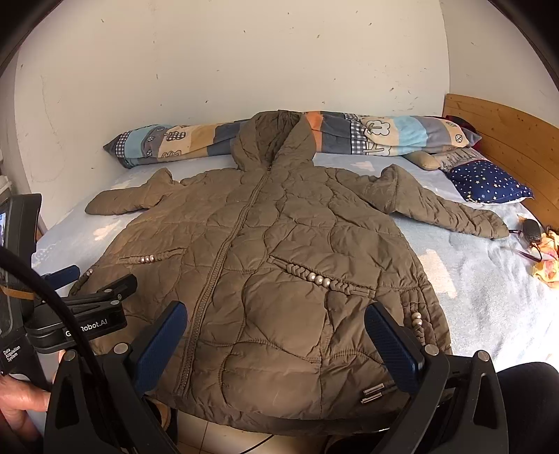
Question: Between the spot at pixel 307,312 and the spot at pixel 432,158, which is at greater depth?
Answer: the spot at pixel 432,158

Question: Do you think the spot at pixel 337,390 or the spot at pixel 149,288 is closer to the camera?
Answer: the spot at pixel 337,390

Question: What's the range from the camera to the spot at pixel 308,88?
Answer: 103.0 cm

